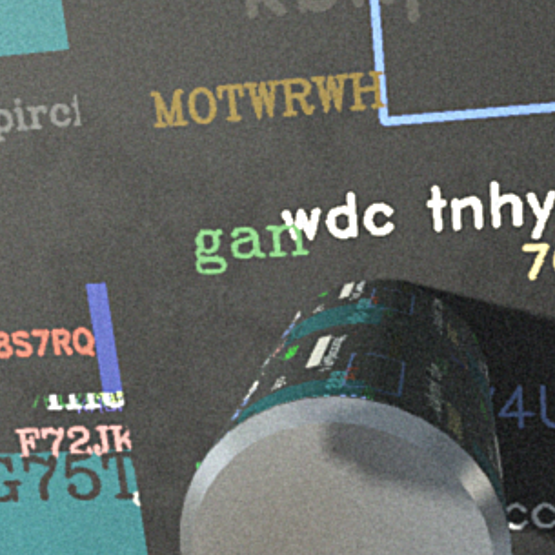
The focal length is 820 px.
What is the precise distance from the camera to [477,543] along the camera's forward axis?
0.17m

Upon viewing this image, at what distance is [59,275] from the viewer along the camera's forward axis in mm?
297

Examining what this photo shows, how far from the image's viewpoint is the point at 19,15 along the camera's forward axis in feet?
0.91

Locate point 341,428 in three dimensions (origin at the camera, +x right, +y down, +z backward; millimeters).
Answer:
(13, 31, -170)

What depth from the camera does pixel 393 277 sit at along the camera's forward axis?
0.895 ft

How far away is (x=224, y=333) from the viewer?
29.0 centimetres

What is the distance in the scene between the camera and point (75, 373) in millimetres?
305

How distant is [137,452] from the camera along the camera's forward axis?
308mm

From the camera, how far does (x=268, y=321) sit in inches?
11.23
